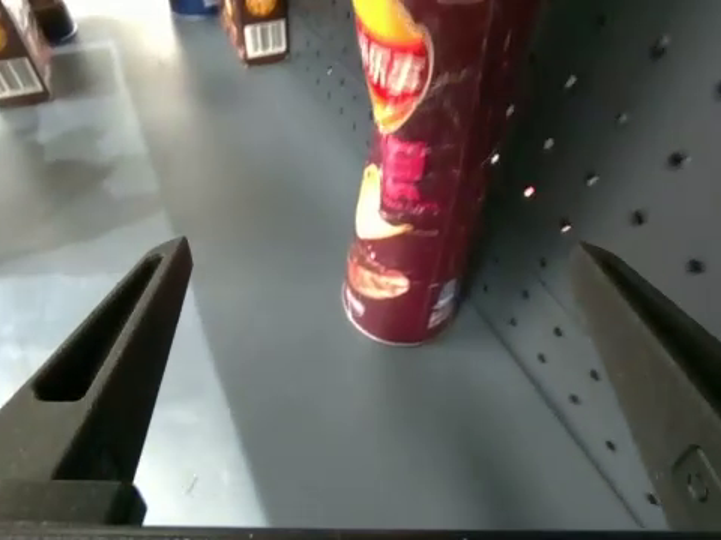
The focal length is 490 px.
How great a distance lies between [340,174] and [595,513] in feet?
0.886

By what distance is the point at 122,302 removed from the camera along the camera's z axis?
0.313 feet

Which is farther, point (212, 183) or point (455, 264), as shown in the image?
point (212, 183)

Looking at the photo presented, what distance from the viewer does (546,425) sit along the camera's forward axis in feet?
0.871

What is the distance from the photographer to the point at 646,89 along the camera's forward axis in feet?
0.551

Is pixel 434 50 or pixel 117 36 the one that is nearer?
pixel 434 50

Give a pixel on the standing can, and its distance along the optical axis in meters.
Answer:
(418, 179), 0.200 meters

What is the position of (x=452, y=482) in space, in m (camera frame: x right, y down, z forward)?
(0.046, 0.107, 0.247)

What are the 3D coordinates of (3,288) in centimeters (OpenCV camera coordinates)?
(-22.2, 1.2, 29.8)

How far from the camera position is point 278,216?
1.148 ft

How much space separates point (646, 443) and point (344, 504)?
17.8 cm

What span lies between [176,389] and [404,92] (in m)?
0.200

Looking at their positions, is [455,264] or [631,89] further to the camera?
[455,264]

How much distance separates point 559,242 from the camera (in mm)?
227

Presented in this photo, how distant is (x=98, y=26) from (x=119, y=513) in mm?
591

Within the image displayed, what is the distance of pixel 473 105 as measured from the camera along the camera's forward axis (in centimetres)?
17.6

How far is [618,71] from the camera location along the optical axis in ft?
0.574

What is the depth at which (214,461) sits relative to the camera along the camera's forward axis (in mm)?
247
